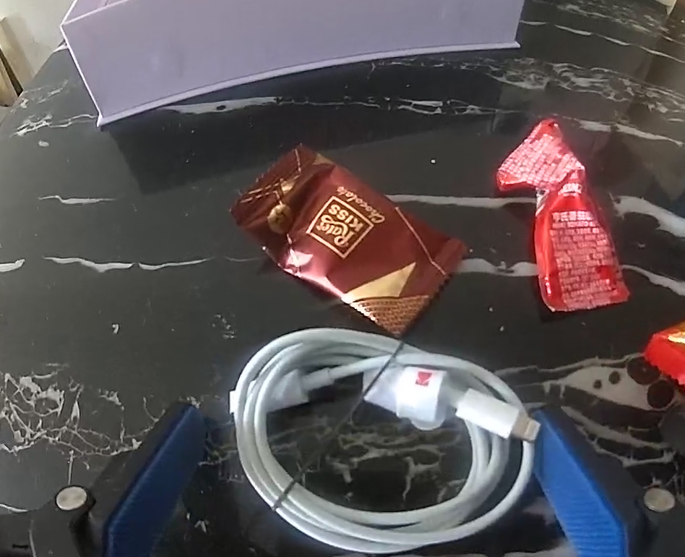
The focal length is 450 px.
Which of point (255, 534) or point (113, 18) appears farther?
point (113, 18)

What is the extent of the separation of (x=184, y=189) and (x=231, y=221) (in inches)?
1.11

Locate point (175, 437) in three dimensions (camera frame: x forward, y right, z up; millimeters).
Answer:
(98, -41, -38)

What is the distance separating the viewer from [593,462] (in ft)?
0.252

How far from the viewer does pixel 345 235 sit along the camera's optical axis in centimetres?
13.5

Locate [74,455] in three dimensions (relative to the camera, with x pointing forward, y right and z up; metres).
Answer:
(0.115, -0.086, -0.056)

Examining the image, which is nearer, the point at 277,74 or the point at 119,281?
the point at 119,281

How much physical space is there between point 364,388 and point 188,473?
0.052 metres

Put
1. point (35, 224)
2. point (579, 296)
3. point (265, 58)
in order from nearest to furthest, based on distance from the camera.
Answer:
point (579, 296) → point (35, 224) → point (265, 58)

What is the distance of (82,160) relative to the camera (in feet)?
0.585

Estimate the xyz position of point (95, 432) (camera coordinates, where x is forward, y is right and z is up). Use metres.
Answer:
(0.118, -0.078, -0.048)

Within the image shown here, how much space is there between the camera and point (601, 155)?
0.548 ft

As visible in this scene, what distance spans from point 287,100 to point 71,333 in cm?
13.3

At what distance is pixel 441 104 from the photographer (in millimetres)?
183

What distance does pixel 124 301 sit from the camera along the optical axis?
0.141m

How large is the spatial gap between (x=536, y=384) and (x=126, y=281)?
140 millimetres

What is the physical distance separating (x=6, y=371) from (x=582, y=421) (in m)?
0.198

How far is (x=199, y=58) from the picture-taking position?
17.7 centimetres

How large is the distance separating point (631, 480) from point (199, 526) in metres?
0.108

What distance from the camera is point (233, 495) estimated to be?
4.32 inches

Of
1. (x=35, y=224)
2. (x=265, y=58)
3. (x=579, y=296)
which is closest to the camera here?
(x=579, y=296)

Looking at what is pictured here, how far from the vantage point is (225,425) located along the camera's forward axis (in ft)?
0.393

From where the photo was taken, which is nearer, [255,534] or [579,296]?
[255,534]
